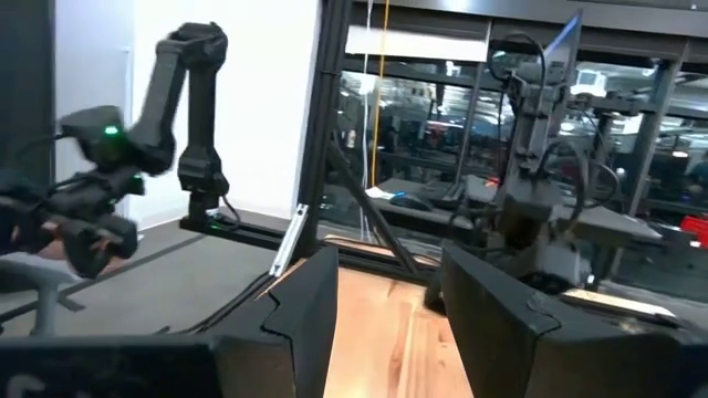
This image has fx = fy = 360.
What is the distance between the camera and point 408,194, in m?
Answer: 1.14
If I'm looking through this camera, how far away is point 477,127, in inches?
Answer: 131
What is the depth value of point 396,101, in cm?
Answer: 345
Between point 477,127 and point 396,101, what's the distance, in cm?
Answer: 80
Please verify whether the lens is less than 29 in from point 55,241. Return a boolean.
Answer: True
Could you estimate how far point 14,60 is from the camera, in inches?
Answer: 63
